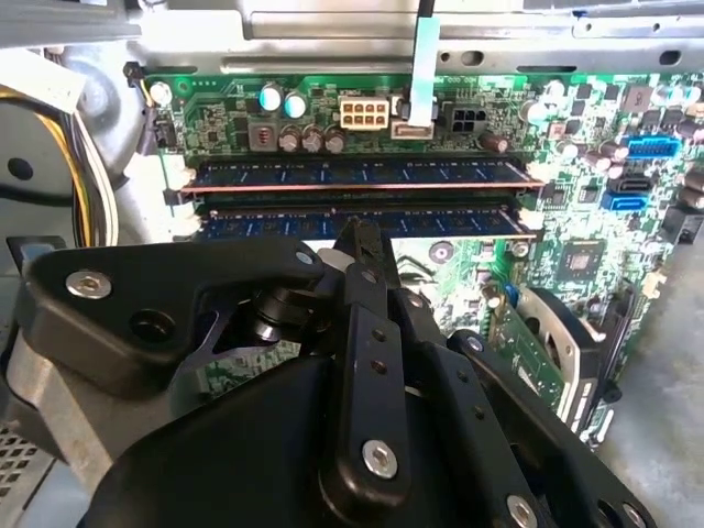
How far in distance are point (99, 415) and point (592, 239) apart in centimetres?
22.0

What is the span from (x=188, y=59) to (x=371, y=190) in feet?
0.294

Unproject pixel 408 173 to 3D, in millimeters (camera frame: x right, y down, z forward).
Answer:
(23, -35, 170)

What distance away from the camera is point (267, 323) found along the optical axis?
4.15 inches

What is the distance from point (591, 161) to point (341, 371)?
0.165 m

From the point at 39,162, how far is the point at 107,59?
2.23 inches

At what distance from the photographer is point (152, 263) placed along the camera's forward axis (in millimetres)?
80

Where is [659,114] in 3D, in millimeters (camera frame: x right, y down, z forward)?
(132, -63, 184)

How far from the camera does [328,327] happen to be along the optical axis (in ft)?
0.341

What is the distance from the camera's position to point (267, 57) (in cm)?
17.5

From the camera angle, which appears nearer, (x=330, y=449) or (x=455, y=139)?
(x=330, y=449)

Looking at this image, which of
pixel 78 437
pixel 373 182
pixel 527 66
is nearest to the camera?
pixel 78 437

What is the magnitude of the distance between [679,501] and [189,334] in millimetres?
275

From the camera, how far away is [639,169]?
0.648 ft

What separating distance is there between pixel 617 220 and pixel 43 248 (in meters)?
0.279

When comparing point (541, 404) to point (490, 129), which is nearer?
point (541, 404)

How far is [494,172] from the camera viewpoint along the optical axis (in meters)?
0.172

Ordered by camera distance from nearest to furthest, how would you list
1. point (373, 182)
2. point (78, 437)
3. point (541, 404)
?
point (78, 437), point (541, 404), point (373, 182)

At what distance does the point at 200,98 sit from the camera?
0.172 metres

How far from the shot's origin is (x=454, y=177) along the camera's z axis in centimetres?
16.8

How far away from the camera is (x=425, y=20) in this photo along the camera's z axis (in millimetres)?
150

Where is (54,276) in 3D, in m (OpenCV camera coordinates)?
(-0.046, 0.002, 0.066)

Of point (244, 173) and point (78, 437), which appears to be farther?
point (244, 173)
